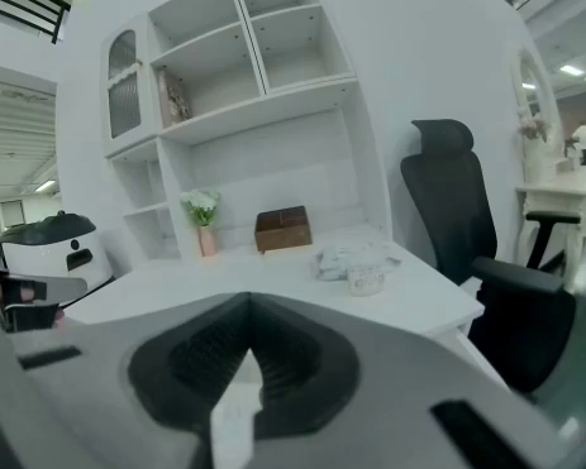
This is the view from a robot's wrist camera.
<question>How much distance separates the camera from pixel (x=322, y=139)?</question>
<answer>around 723 millimeters</answer>
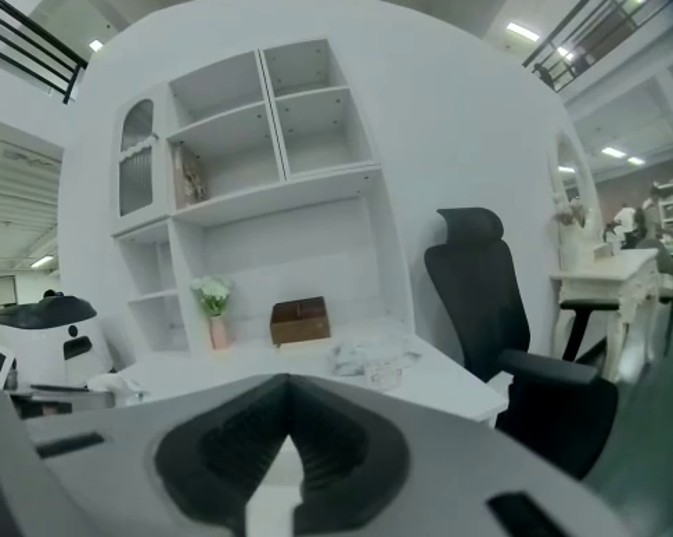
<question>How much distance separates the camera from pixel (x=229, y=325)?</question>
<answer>around 744 millimeters</answer>
